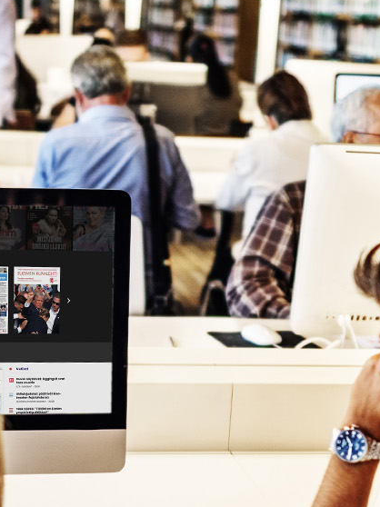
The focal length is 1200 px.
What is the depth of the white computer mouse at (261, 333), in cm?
265.2
